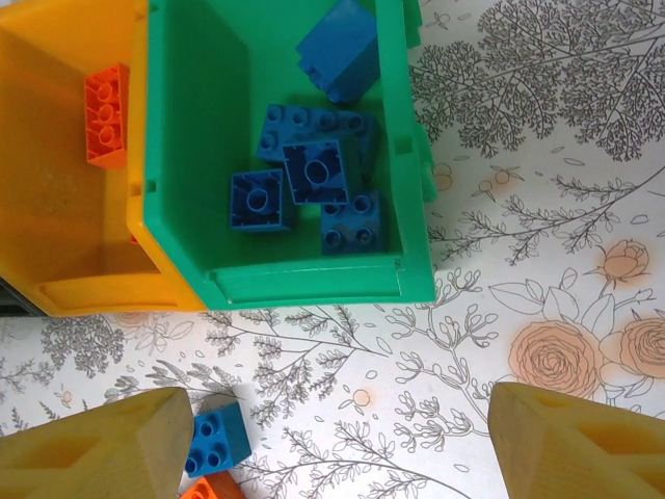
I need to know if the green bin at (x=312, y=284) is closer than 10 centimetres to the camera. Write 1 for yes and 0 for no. 0
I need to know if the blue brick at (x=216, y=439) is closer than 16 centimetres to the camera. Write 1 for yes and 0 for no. 0
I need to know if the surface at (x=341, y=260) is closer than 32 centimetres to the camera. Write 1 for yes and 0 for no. 1
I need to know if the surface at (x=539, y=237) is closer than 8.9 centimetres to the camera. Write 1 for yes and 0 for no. 0
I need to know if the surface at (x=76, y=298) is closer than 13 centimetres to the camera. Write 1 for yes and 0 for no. 0
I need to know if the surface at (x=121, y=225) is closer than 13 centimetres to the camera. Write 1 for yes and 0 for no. 0
